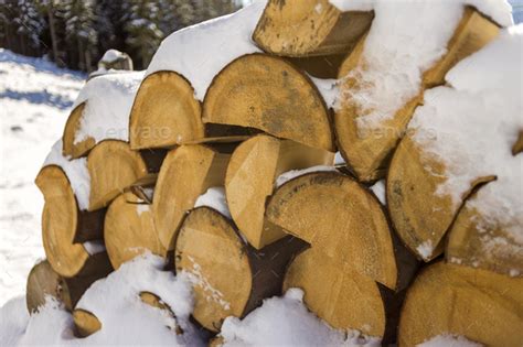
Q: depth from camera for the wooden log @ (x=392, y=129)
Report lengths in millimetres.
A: ~1161 millimetres
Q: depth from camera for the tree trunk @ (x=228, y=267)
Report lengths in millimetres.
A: ~1443 millimetres
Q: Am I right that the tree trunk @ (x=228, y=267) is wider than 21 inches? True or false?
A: false
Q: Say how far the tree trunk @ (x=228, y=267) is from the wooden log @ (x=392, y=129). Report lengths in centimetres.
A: ~49.6 centimetres
